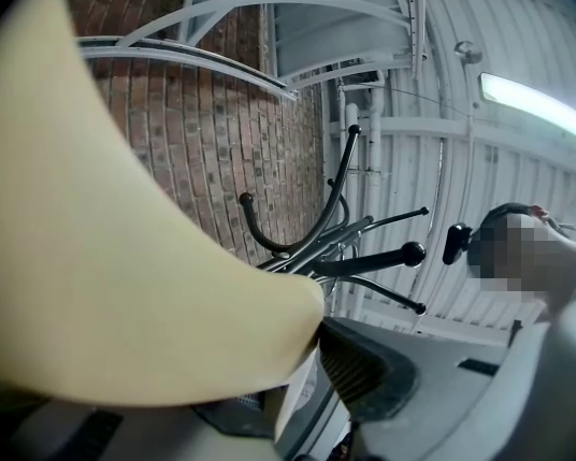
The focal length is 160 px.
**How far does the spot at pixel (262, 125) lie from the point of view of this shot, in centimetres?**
Estimated at 72.5 cm.

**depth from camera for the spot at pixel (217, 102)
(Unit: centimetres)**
Close to 52.0 cm.

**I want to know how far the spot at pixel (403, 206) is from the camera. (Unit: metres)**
Its depth is about 1.325 m.

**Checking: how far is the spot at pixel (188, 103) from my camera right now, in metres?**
It's roughly 0.438 m from the lens.

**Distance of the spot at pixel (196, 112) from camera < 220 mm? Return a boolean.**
false

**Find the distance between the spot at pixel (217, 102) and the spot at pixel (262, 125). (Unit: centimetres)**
My estimate is 25.4 cm.

